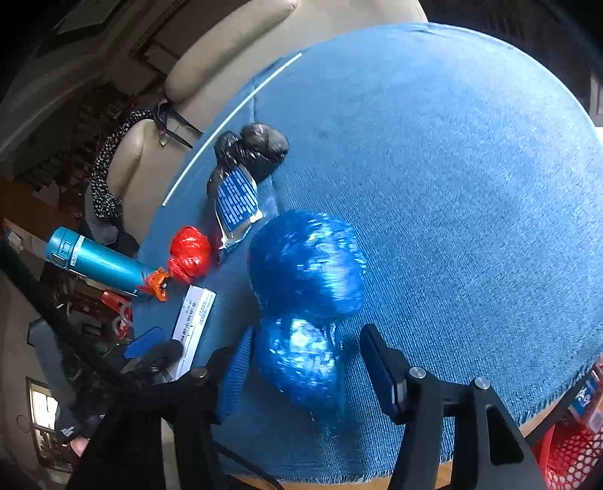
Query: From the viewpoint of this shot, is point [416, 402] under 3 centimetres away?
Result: No.
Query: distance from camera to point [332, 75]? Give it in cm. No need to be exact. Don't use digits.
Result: Twenty-eight centimetres.
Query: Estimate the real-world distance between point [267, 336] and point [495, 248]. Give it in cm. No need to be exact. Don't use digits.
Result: Thirteen centimetres.
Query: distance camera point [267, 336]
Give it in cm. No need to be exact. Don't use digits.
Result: Eleven centimetres.
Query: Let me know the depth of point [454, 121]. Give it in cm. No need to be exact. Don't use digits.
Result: Fourteen centimetres.
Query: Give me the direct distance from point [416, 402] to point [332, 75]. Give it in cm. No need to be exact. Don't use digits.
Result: Forty-one centimetres.
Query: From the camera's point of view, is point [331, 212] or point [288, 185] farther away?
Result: Point [288, 185].
